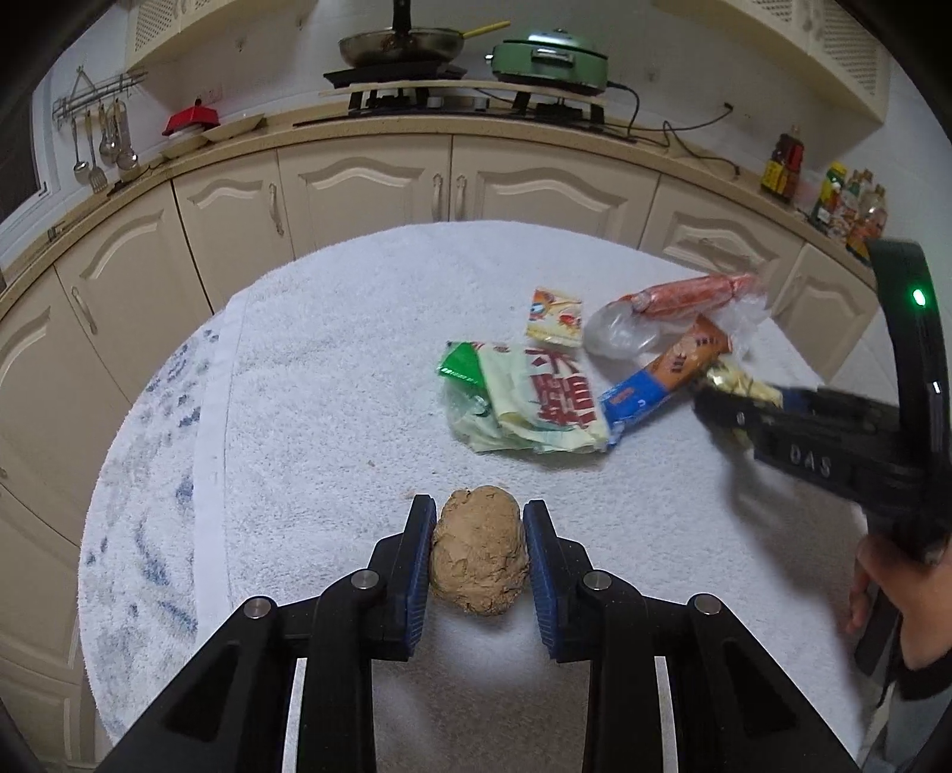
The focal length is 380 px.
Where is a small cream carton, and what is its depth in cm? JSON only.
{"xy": [553, 317], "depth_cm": 22.5}
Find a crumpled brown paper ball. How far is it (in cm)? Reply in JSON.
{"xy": [478, 551], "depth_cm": 11.2}
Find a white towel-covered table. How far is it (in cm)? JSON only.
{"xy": [333, 369], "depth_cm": 20.3}
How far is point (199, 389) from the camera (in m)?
0.19
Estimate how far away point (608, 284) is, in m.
0.29
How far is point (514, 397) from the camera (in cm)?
16.6
